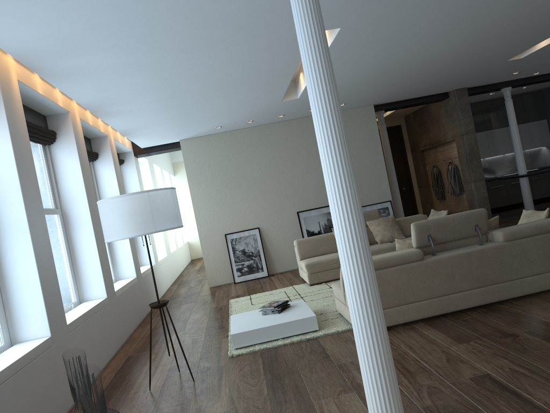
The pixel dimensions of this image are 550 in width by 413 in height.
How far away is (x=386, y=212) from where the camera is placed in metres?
9.77

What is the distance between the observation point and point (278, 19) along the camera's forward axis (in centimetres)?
423

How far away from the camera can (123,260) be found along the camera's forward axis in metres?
7.70

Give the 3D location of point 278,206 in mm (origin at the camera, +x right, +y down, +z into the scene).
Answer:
(71, -5, 9625)

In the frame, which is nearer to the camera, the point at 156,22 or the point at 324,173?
the point at 324,173

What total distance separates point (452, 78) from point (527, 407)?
715cm

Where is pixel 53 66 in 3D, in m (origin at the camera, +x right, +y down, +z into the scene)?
(-1.99, -1.25, 4.27)

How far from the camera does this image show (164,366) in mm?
4846

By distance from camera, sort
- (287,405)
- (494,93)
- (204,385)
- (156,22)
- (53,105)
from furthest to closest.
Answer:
(494,93) → (53,105) → (204,385) → (156,22) → (287,405)

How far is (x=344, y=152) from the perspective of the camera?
2549 millimetres

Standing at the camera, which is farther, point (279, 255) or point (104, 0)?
point (279, 255)

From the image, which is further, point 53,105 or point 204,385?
point 53,105

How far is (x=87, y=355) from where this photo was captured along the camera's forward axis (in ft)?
15.8

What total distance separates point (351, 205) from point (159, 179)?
11480 millimetres

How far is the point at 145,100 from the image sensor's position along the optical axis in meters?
6.01

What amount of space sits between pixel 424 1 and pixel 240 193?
572 cm

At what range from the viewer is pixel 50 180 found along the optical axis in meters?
5.77

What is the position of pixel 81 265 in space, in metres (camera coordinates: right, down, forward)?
(-2.38, 0.73, 5.85)

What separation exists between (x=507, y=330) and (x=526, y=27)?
4.23 m

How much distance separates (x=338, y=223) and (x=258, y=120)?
6.67 metres

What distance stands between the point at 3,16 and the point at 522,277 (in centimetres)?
490

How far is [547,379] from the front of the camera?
117 inches

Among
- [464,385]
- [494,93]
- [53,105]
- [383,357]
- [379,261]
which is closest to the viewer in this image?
[383,357]
